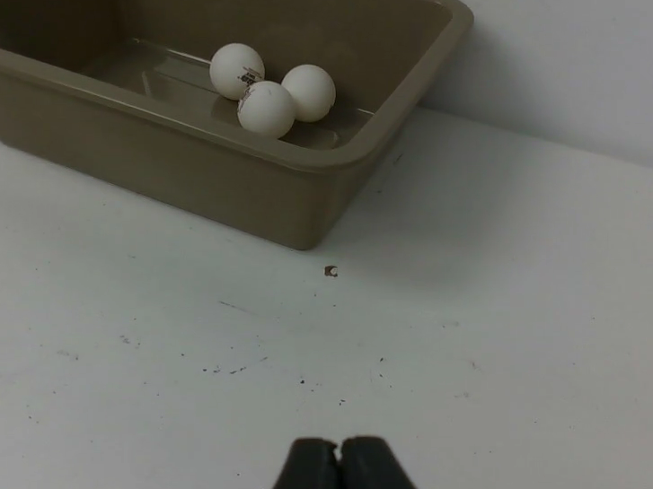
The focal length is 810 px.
which nearer the point at (260, 454) vs the point at (390, 477): point at (390, 477)
Euclidean distance the point at (31, 100) to the point at (146, 467) (centimetres): 23.6
distance from the point at (462, 398) to the point at (260, 454) (centimetres): 10.9
